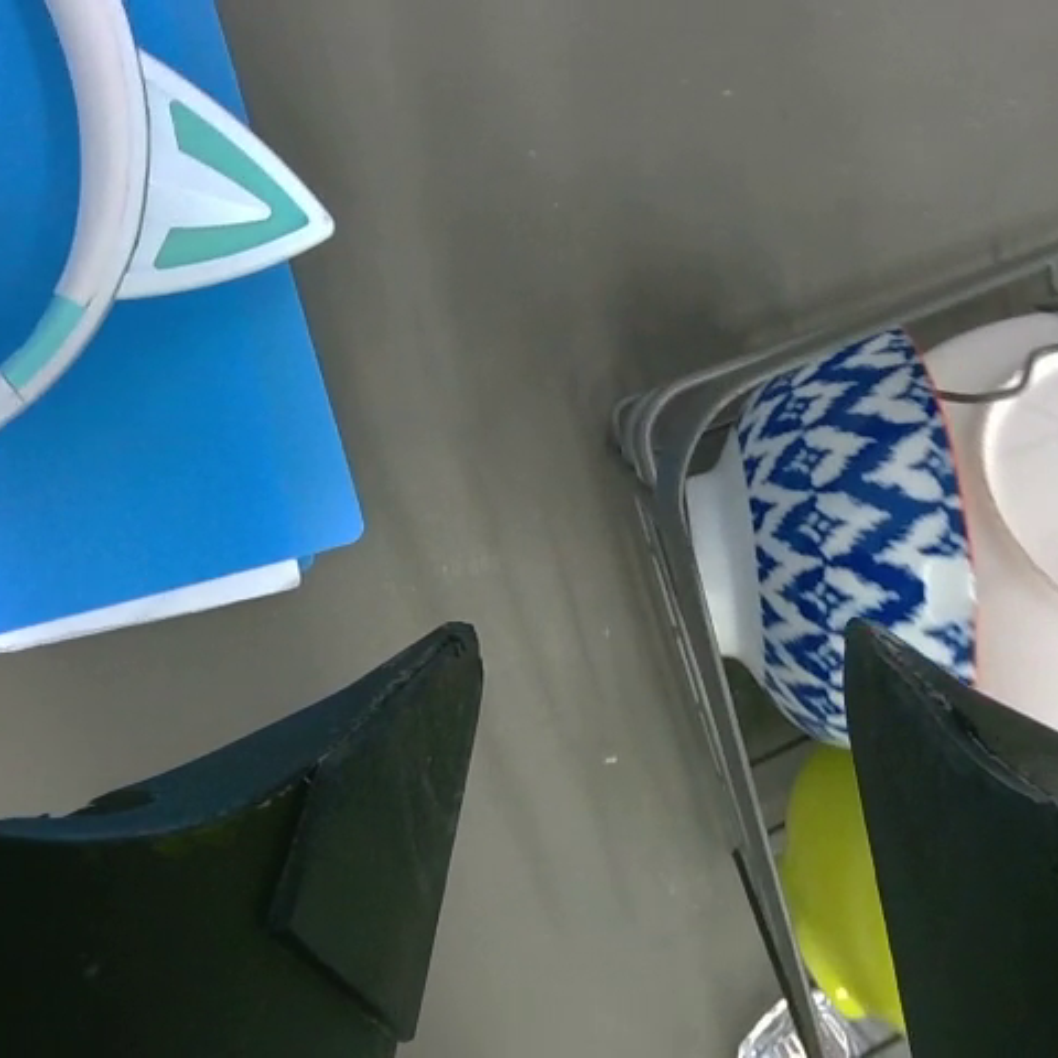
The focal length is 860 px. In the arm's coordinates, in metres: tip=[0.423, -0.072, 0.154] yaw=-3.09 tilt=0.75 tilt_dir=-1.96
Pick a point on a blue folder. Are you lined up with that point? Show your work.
Blue folder: at (179, 461)
Spot straight below the gripper: (505, 509)
Gap right in the image ~ -0.090 m
Gap up in the image ~ 0.021 m
Image right, in the arm's axes = (cos(yaw), sin(yaw)) = (cos(-3.09), sin(-3.09)) = (-0.999, -0.052)
Image up, in the arm's axes = (-sin(yaw), cos(yaw)) = (0.052, -0.999)
Move = gap right * image right + gap up * image up = -0.090 * (-0.999, -0.052) + 0.021 * (0.052, -0.999) = (0.091, -0.016) m
New position = tip + move = (0.423, -0.072) + (0.091, -0.016) = (0.514, -0.088) m
Length of the move = sqrt(0.091**2 + (-0.016)**2) = 0.092 m
Lined up (within 0.02 m)? 0.092 >= 0.02, so no
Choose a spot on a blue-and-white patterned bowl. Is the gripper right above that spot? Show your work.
Blue-and-white patterned bowl: at (825, 516)
Spot straight below the gripper: (505, 509)
Gap right in the image ~ 0.048 m
Gap up in the image ~ 0.014 m
Image right, in the arm's axes = (cos(yaw), sin(yaw)) = (cos(-3.09), sin(-3.09)) = (-0.999, -0.052)
Image up, in the arm's axes = (-sin(yaw), cos(yaw)) = (0.052, -0.999)
Move = gap right * image right + gap up * image up = 0.048 * (-0.999, -0.052) + 0.014 * (0.052, -0.999) = (-0.047, -0.016) m
New position = tip + move = (0.423, -0.072) + (-0.047, -0.016) = (0.376, -0.088) m
Length of the move = sqrt((-0.047)**2 + (-0.016)**2) = 0.050 m
Lined up (within 0.02 m)? 0.050 >= 0.02, so no
